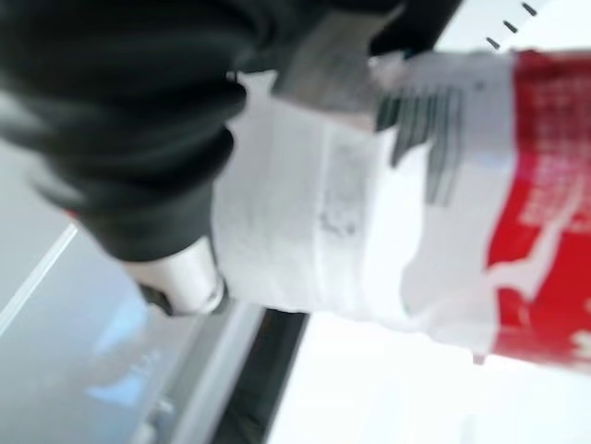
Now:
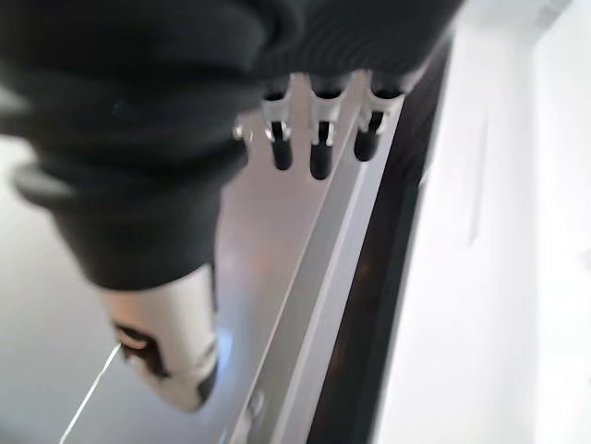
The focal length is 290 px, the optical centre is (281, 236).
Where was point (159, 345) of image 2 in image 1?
on the gripper
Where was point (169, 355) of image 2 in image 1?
on the gripper
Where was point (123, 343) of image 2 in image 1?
on the gripper
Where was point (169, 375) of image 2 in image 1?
on the gripper
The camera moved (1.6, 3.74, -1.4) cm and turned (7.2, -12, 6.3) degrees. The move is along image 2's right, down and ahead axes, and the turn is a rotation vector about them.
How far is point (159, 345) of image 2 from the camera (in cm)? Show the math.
Match in image 1: it moves with the camera, so can't triangulate
Depth ≈ 8.1 cm
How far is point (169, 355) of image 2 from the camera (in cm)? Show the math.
Match in image 1: it moves with the camera, so can't triangulate
Depth ≈ 8.5 cm
